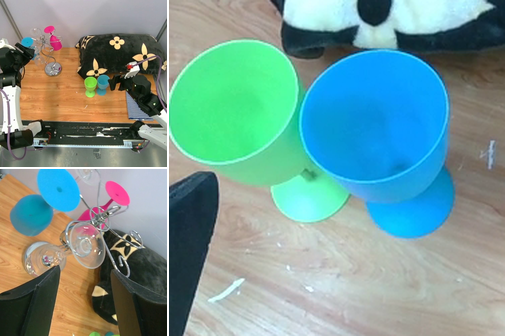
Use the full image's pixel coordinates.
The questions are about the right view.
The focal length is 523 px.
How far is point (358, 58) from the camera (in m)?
0.311
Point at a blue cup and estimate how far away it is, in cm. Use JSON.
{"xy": [374, 130], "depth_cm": 36.7}
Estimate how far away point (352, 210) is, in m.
0.444
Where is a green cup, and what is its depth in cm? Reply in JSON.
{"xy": [238, 115], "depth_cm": 37.3}
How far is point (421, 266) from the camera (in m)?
0.417
